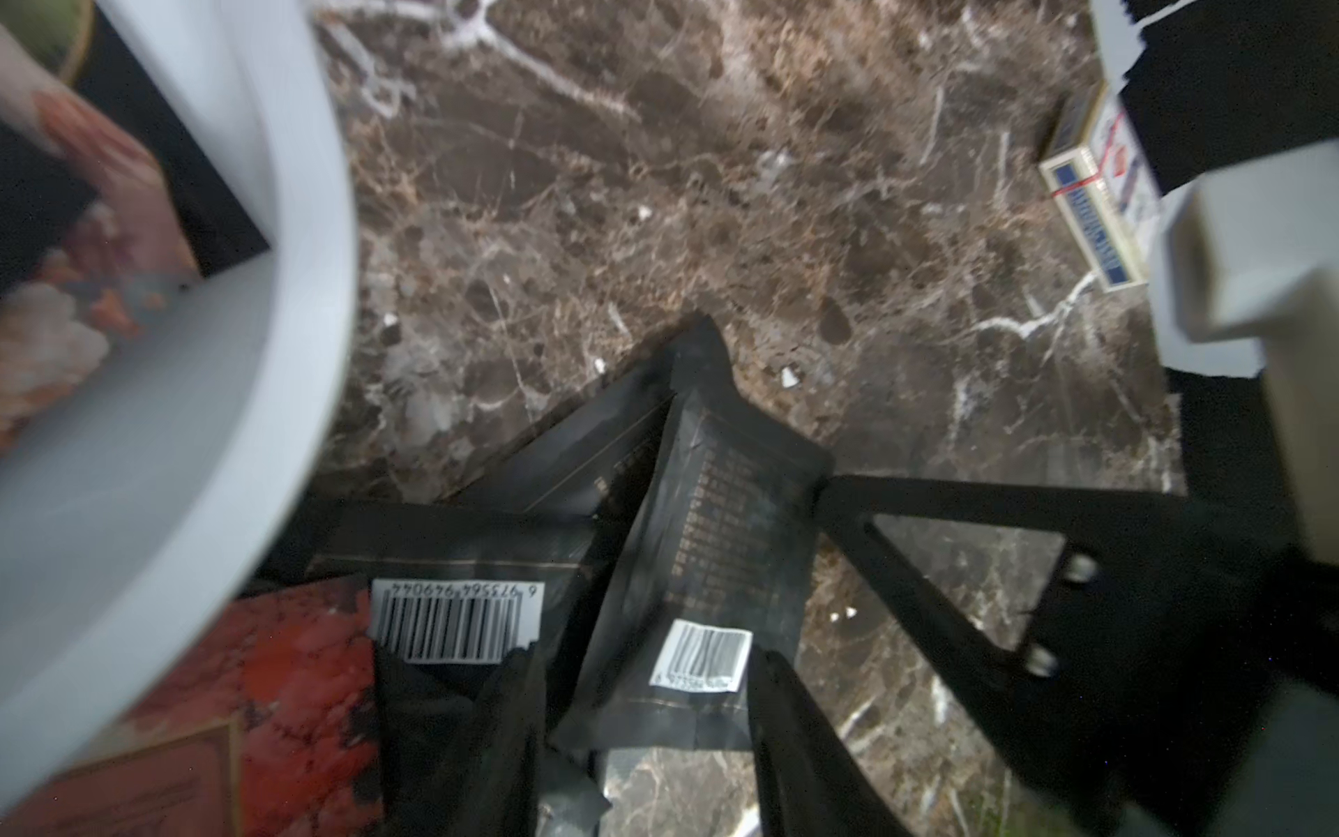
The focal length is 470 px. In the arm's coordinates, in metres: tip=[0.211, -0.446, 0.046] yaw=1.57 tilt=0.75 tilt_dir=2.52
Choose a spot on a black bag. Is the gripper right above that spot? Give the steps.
Black bag: at (708, 588)
Going straight down, the gripper lands at: (616, 638)
Offset right in the picture ≈ 0.028 m
Offset up in the picture ≈ 0.008 m
Picture right, in the arm's axes = (cos(yaw), sin(yaw)) = (cos(1.57), sin(1.57)) = (0.001, 1.000)
Picture up, in the arm's axes = (-sin(yaw), cos(yaw)) = (-1.000, 0.001)
Move = offset right * picture right + offset up * picture up = 0.028 * (0.001, 1.000) + 0.008 * (-1.000, 0.001) = (-0.008, 0.028) m
Goal = tip + move = (0.211, -0.446) + (-0.008, 0.028) = (0.203, -0.418) m
Distance to move = sqrt((-0.008)^2 + 0.028^2) = 0.029 m
Lined up (within 0.02 m)? 0.029 >= 0.02, so no
